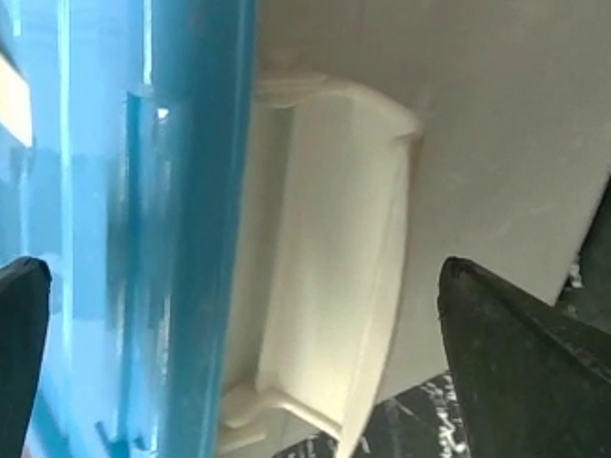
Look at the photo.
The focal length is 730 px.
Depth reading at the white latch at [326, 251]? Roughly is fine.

About 15cm

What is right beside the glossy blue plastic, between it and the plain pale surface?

A white plastic latch or handle

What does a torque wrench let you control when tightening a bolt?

How much turning force is applied

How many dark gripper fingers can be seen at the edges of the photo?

Two

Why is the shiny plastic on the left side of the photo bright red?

It isn't red; it's blue.

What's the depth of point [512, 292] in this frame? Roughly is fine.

About 12cm

